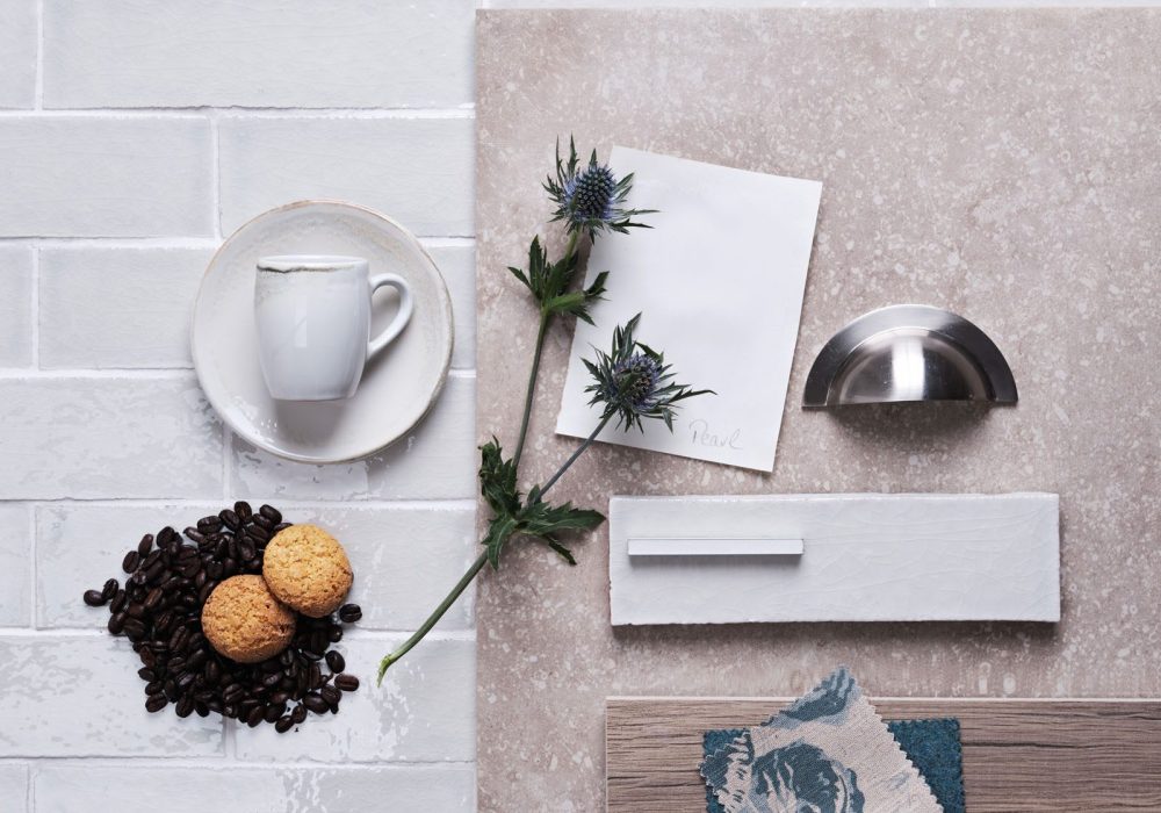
1. Depth estimate for the pile of coffee bean, please. Report lengths in centimeters. Number only.
58.0
2. Depth estimate for the white ceramic mug, please. Report lengths in centimeters. Number only.
53.6
3. Depth estimate for the white paper card, please. Report lengths in centimeters. Number only.
58.1
4. Depth estimate for the almond cookie at column 246, row 620, please. Report lengths in centimeters. Number only.
55.9
5. Depth estimate for the ceramic saucer, please. Report lengths in centimeters. Number only.
58.5
6. Depth estimate for the point at column 249, row 537, please. Report lengths in centimeters. Number only.
58.1
7. Guess how far the point at column 633, row 447 is from the lens. Report lengths in centimeters. Number only.
58.5
